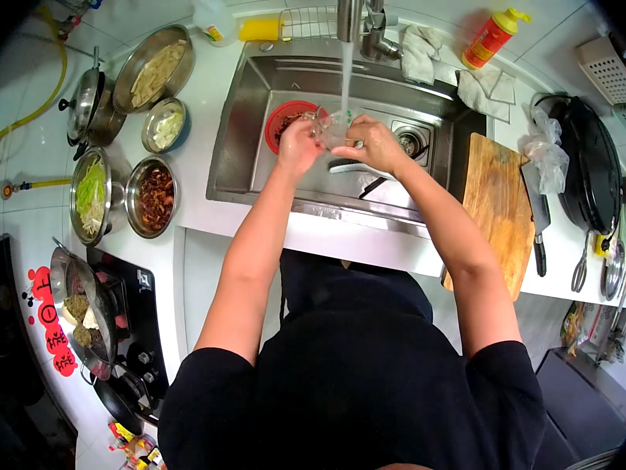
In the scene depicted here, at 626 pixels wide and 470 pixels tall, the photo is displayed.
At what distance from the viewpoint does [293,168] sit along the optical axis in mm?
406

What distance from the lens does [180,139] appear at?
503 mm

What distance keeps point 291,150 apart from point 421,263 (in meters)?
0.360

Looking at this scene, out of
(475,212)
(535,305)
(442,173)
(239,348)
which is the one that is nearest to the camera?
(239,348)

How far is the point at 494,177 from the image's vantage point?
409 millimetres

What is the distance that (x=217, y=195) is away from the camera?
512 mm

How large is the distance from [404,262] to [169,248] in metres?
0.572

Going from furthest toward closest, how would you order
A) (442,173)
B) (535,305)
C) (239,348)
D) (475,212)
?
(535,305) → (442,173) → (475,212) → (239,348)

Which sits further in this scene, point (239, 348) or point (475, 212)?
point (475, 212)

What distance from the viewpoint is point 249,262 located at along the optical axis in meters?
0.334

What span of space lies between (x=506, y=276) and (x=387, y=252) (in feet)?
1.033

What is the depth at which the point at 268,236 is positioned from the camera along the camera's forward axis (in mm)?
364

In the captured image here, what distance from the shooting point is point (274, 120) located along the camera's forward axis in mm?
628

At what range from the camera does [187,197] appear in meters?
0.519

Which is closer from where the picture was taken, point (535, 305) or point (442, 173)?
point (442, 173)

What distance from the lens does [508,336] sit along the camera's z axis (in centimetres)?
18.5

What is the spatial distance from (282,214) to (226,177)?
0.241 metres

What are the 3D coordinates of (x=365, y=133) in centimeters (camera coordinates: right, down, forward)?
(8.4, -16.4, 35.4)

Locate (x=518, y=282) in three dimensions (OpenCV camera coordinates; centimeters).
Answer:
(51.0, 11.1, 42.2)

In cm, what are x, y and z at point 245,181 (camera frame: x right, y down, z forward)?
(-19.4, -15.6, 66.5)

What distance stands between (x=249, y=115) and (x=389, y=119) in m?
0.405

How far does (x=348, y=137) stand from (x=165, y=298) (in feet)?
2.014
